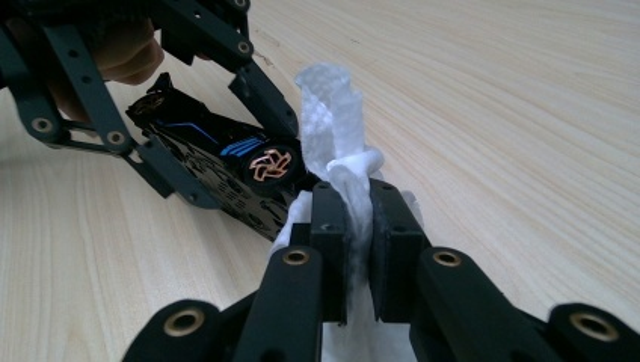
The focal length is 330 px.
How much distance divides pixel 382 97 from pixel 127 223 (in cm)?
19.7

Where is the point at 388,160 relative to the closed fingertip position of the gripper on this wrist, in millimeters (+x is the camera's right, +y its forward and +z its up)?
(34, 93, 19)

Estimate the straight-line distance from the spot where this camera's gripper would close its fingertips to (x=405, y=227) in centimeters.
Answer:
4.0

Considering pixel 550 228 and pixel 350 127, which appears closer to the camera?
pixel 350 127

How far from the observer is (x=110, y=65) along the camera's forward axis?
0.164m

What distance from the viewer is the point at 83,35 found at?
0.130 metres

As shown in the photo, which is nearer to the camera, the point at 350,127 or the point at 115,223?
the point at 350,127

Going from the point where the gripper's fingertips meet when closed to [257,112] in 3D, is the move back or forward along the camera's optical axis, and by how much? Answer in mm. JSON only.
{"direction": "forward", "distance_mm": 51}

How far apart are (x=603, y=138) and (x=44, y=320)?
32.4 cm

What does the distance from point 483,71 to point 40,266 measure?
0.327 meters

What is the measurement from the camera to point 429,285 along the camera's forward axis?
0.063 metres

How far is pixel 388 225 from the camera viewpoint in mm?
75

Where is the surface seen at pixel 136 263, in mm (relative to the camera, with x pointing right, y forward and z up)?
(-103, 184, -47)

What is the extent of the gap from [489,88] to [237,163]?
19.8cm

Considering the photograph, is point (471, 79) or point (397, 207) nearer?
point (397, 207)

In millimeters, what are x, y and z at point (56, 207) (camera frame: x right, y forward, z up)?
(-182, 225, -19)

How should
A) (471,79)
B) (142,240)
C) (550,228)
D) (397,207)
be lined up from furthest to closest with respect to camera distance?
(471,79) → (142,240) → (550,228) → (397,207)

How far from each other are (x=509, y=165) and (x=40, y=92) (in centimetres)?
22.3

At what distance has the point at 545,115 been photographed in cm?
21.0

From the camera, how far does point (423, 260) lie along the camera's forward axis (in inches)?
2.64

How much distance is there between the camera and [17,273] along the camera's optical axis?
19.2cm

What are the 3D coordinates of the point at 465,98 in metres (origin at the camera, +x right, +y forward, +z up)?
(0.104, 0.233, 0.059)

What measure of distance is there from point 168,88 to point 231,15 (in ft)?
0.175

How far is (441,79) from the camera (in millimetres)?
253

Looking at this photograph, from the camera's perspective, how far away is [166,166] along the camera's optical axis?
0.134 m

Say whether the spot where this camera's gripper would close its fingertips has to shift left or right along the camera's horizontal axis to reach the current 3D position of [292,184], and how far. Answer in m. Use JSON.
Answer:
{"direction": "left", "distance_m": 0.018}

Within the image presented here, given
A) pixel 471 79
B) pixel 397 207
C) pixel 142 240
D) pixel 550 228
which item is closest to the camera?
pixel 397 207
